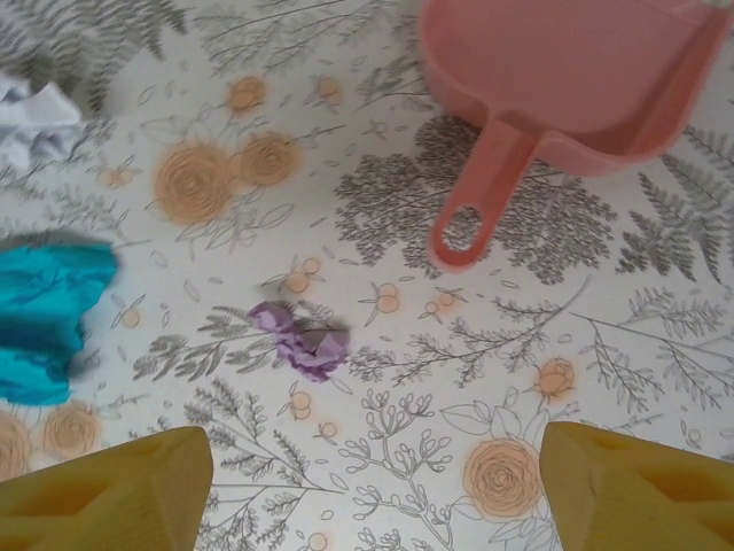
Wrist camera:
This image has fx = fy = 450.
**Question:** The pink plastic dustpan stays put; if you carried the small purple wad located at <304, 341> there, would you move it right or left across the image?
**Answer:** right

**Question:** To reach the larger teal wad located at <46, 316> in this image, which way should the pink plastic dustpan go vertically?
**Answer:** down

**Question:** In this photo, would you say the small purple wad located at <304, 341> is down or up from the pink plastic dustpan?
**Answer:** down

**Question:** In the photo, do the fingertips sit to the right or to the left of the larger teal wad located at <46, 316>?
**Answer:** right

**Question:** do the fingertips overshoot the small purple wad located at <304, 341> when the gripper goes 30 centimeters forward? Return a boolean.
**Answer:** True

